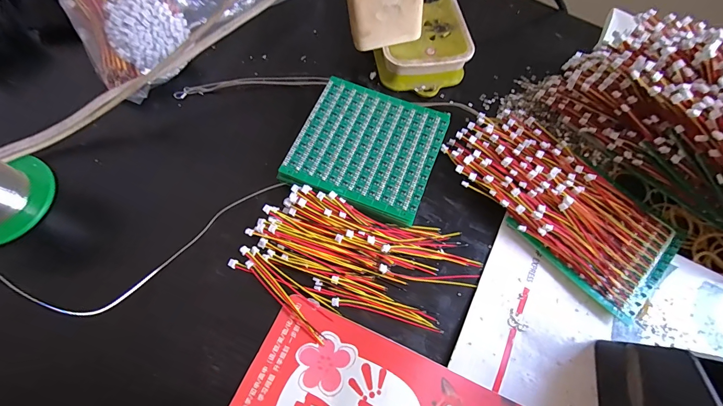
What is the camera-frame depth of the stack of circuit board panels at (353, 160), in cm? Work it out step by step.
Opposite edges: (303, 124), (431, 172)
Real size parallel to the image plane ≈ 10.3 cm
Size in the image = √((431 - 303)² + (172 - 124)²) = 137 px
Focal length ≈ 340 px
Depth = focal length × real size / size in the image = 340 × 10.3 / 137 = 25.6 cm
